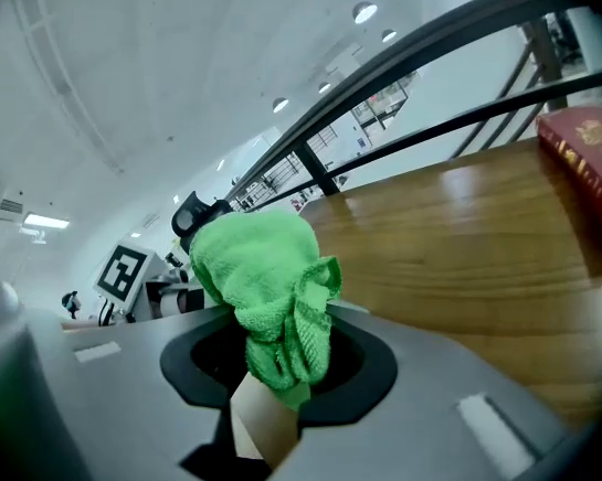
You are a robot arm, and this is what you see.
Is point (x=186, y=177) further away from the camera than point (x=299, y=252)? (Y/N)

Y.

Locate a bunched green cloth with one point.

(x=261, y=276)

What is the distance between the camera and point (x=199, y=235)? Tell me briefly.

The depth is 8.9 centimeters.

